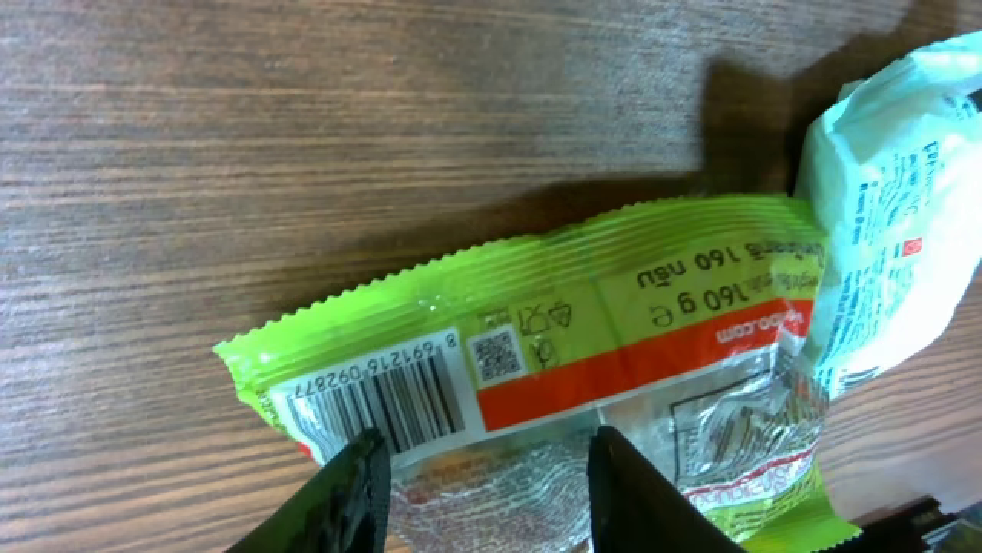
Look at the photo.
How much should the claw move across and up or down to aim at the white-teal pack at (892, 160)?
Right by 8.7cm, then up by 4.8cm.

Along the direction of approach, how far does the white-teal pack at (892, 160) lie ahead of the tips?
~3.6cm.

